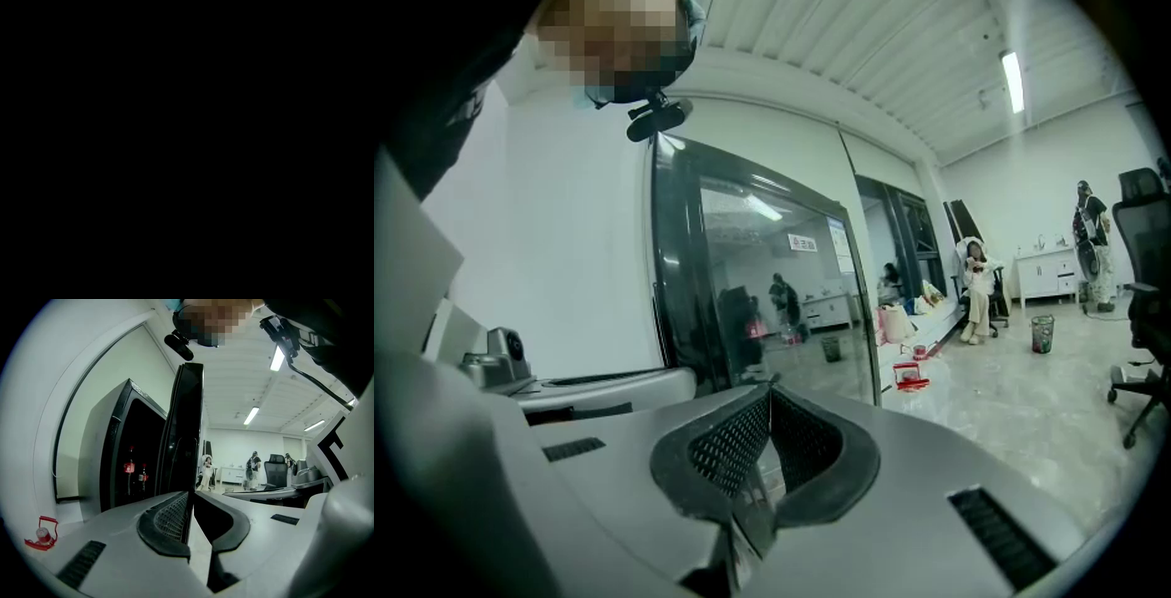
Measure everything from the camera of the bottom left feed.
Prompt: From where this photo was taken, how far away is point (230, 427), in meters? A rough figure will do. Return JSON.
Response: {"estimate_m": 4.17}

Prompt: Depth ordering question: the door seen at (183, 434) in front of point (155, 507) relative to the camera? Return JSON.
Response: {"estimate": false}

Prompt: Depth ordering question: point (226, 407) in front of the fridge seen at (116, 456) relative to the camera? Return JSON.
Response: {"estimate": false}

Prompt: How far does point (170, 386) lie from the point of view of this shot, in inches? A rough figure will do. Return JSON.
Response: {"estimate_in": 61}

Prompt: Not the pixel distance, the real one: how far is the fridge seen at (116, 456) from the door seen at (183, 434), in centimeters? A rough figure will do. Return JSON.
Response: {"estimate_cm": 17}

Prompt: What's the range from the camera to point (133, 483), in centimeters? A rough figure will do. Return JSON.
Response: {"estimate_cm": 40}

